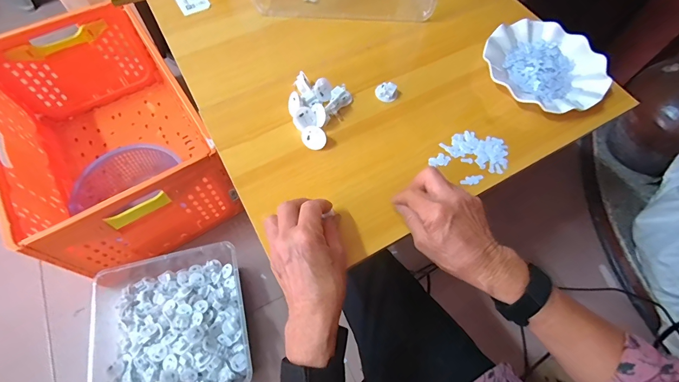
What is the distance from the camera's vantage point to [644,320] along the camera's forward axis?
840mm

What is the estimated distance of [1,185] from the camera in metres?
0.654

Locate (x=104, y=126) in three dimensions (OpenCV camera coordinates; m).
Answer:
(-0.733, -0.202, 1.048)

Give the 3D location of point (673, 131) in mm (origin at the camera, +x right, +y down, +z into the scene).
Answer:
(813, -144, 816)

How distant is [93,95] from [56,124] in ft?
0.453

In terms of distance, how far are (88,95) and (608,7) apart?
5.335 ft

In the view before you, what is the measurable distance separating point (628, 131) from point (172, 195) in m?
1.167

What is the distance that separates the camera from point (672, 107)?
809 mm

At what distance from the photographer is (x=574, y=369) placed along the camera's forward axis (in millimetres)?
325

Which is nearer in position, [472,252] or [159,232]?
[472,252]

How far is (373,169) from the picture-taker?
44.4 centimetres

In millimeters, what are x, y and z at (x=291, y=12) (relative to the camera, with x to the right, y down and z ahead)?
(-83, -311, 583)

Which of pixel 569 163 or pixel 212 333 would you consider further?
pixel 569 163

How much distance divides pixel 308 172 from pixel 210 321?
0.463 meters

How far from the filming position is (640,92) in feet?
2.893

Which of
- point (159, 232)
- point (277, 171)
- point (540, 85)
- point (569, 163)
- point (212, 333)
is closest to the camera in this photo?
point (277, 171)

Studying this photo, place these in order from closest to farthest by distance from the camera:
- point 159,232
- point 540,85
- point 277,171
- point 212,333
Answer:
point 277,171, point 540,85, point 212,333, point 159,232

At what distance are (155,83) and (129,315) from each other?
772mm

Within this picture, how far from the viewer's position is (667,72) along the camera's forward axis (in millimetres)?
841

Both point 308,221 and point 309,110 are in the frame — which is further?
point 309,110

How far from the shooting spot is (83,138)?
41.20 inches

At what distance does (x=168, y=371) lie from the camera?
67.2 cm

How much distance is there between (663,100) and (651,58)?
1.095ft
